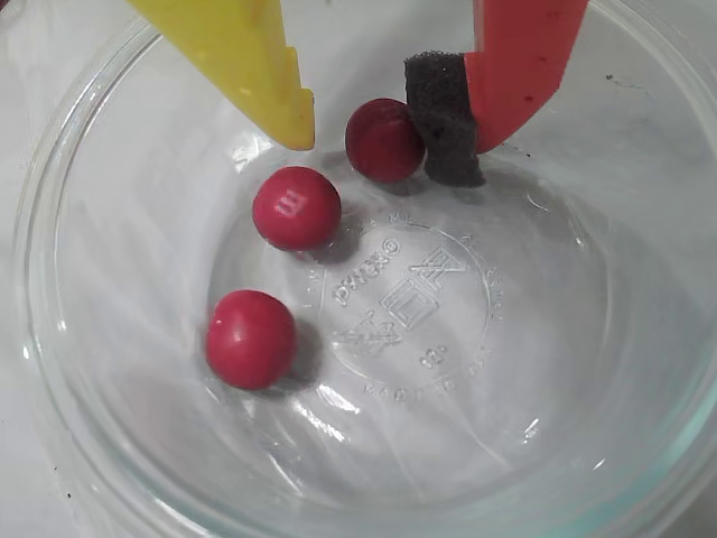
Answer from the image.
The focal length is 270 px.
Find the distance between the point at (x=150, y=219) and the camera. Report lengths in mm. A rough figure will do. Answer in JSON.
Answer:
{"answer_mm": 127}
I want to know how far the point at (x=159, y=174) is from the camera. Report lengths in mm. A rough figure will do. Answer in JSON.
Answer:
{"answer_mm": 127}
Camera distance of the point at (x=106, y=184) in mm? A rough figure will do. Answer in JSON.
Answer:
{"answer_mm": 127}
what's the real distance the point at (x=106, y=184) to the point at (x=159, y=174)
Report lengths in mm. A rough figure will do. Answer in JSON.
Answer:
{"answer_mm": 25}
